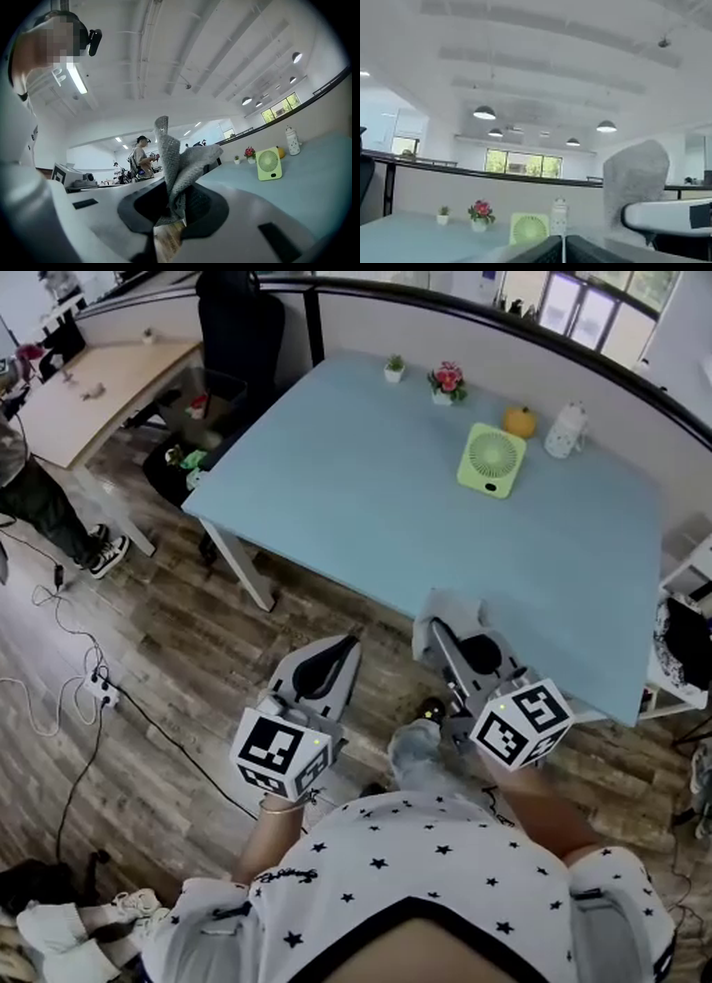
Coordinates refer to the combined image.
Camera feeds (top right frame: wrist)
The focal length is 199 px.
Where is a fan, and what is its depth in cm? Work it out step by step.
Location: (527, 229)
Edge pixels: (510, 228), (550, 228)
Size in pixels = 550 − 510 = 40 px
Actual size ≈ 13.4 cm
Depth = focal length × actual size ÷ size in pixels = 199 × 13.4 ÷ 40 = 66.7 cm
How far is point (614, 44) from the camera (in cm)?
370.9
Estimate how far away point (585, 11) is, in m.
3.074
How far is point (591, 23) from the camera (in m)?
3.386
